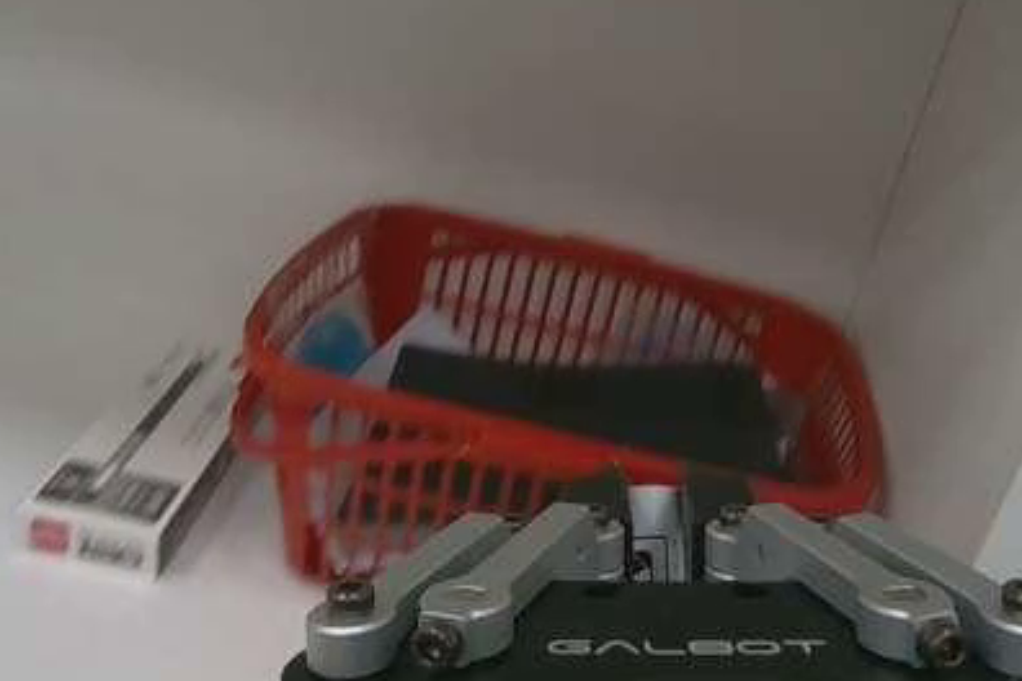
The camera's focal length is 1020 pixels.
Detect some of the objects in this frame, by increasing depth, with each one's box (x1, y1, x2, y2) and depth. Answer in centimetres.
- red plastic basket: [232, 206, 885, 578], 37.6 cm
- white cardboard box: [18, 343, 235, 580], 40.5 cm

